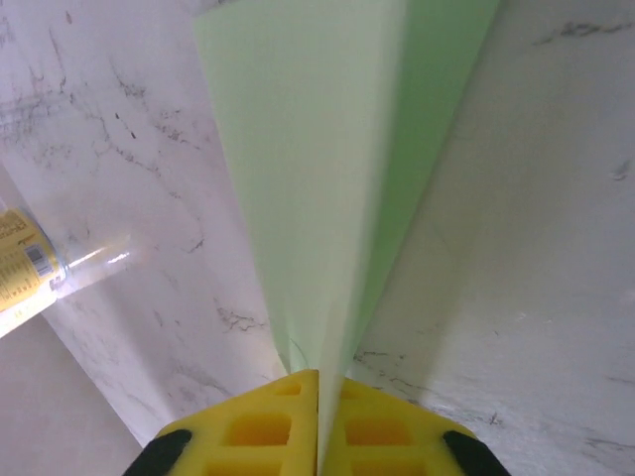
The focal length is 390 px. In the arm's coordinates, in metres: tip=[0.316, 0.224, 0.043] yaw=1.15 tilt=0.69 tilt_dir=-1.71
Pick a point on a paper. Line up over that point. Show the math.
Paper: pixel (309, 148)
Where the gripper would land: (386, 317)
Offset right in the image ≈ -0.027 m
Offset up in the image ≈ 0.046 m
Image right, in the arm's axes = (cos(yaw), sin(yaw)) = (cos(1.15), sin(1.15)) = (0.408, 0.913)
Image up, in the arm's axes = (-sin(yaw), cos(yaw)) = (-0.913, 0.408)
Move = offset right · image right + offset up · image up = -0.027 · (0.408, 0.913) + 0.046 · (-0.913, 0.408) = (-0.053, -0.006) m
Target = tip + move = (0.316, 0.224) + (-0.053, -0.006) = (0.263, 0.218) m
Distance to move = √((-0.053)² + (-0.006)²) = 0.053 m
Lined up to begin with (within 0.02 m)? 0.053 ≥ 0.02, so no
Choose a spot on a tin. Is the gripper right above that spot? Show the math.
Tin: pixel (19, 269)
Where the gripper would land: (386, 317)
Offset right in the image ≈ -0.303 m
Offset up in the image ≈ -0.111 m (measured in the arm's xy plane; from this camera angle, the point appears above the landing spot)
Image right, in the arm's axes = (cos(yaw), sin(yaw)) = (cos(1.15), sin(1.15)) = (0.408, 0.913)
Image up, in the arm's axes = (-sin(yaw), cos(yaw)) = (-0.913, 0.408)
Move = offset right · image right + offset up · image up = -0.303 · (0.408, 0.913) + (-0.111) · (-0.913, 0.408) = (-0.022, -0.322) m
Target = tip + move = (0.316, 0.224) + (-0.022, -0.322) = (0.294, -0.098) m
Distance to move = √((-0.022)² + (-0.322)²) = 0.323 m
Lined up (within 0.02 m)? 0.323 ≥ 0.02, so no
